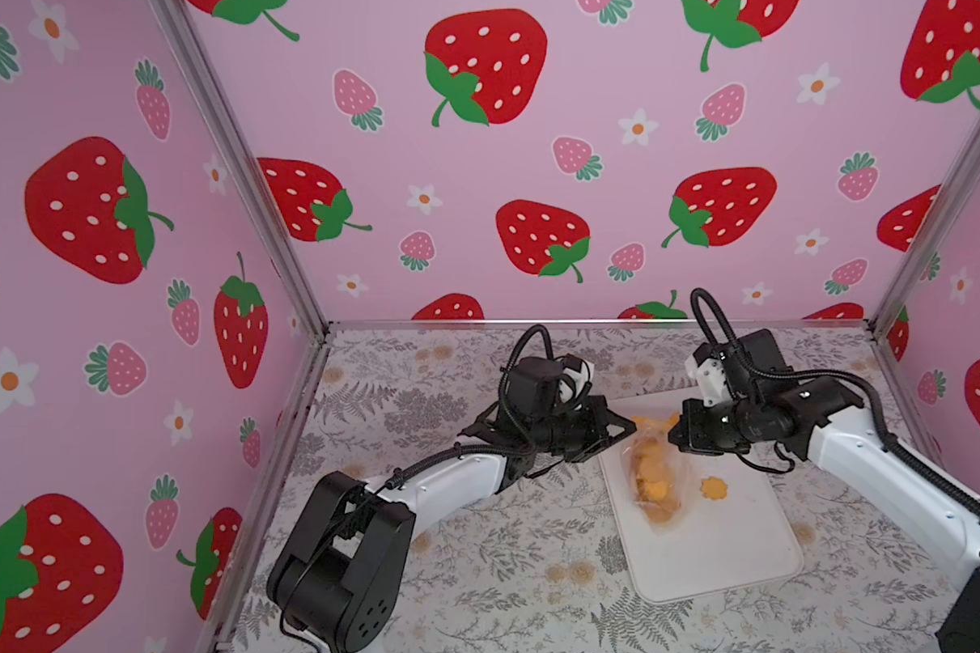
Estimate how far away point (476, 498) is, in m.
0.645
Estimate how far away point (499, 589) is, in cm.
89.1
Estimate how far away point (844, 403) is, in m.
0.597
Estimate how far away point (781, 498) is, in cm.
98.3
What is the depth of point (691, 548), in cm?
93.4
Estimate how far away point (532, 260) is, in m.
1.164
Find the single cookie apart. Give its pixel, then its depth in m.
(713, 488), 0.990 m
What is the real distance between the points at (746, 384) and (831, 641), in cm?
43.7
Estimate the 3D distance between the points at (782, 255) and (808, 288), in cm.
10.9
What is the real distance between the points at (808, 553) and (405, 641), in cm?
62.2
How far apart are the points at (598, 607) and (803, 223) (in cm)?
77.7
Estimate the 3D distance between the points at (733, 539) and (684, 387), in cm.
31.8
